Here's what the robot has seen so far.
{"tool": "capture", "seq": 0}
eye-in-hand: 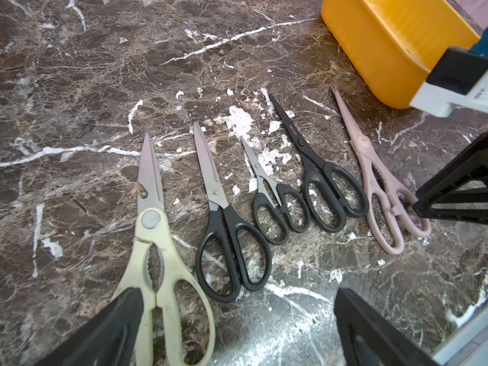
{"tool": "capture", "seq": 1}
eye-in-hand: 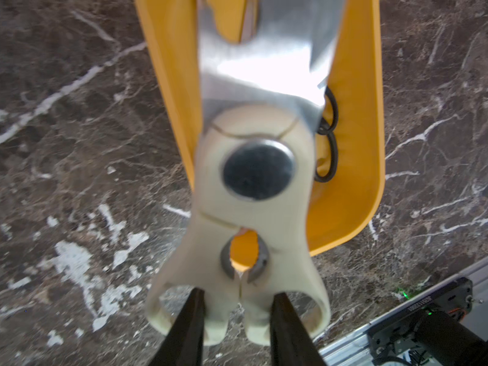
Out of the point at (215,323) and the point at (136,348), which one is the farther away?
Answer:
The point at (136,348).
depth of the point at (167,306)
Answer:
23.5 cm.
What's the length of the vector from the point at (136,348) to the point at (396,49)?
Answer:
43.9 cm.
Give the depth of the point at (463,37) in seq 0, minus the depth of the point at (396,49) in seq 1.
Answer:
7.7 cm.
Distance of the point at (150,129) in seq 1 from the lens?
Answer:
19.1 cm.
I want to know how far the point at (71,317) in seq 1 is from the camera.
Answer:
21.1 cm.
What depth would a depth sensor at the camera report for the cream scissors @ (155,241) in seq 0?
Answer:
16.8 cm.
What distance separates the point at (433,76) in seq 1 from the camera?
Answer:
25.4 cm.
